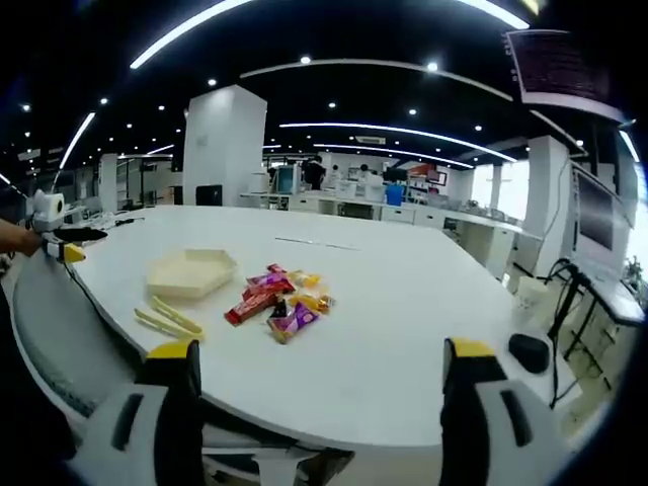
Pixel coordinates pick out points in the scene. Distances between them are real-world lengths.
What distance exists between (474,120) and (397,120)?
1.836 m

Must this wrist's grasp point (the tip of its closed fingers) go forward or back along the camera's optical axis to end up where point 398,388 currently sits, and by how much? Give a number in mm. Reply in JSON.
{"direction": "forward", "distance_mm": 60}

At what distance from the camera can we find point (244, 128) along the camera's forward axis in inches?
114.21

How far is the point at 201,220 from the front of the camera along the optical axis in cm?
97.9

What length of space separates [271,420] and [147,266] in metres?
0.491

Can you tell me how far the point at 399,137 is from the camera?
16.409ft

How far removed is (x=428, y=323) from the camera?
0.996 ft

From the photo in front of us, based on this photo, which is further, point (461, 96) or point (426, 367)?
point (461, 96)

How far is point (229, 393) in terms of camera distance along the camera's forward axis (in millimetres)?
168

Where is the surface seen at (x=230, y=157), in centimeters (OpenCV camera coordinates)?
(-132.1, -134.5, 277.4)

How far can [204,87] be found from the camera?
2.388 metres

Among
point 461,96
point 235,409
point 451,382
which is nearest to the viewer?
point 451,382

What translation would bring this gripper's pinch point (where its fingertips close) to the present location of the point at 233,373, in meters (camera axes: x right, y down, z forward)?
(-0.108, 0.087, 0.069)

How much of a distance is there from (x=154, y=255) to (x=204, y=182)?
2908 mm

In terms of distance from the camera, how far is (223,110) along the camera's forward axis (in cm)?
252.4

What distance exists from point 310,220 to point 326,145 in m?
5.061

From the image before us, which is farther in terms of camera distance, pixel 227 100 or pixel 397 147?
pixel 397 147

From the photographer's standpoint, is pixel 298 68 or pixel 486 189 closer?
pixel 298 68

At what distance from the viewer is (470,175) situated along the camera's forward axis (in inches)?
184.23

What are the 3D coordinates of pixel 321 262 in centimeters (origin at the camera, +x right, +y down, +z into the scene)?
(0.6, 3.9, 54.4)

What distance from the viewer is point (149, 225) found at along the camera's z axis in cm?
83.0

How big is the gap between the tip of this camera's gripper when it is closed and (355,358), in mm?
142

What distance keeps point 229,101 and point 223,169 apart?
111.6 centimetres

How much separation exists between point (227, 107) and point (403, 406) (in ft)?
11.801

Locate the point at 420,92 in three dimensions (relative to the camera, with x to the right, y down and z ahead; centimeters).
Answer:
(173.3, -264.3, 259.5)

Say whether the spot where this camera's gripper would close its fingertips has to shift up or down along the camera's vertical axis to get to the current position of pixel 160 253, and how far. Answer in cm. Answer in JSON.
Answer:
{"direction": "up", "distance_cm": 3.8}

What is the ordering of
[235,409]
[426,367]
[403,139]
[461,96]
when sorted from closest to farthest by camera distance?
[235,409]
[426,367]
[461,96]
[403,139]
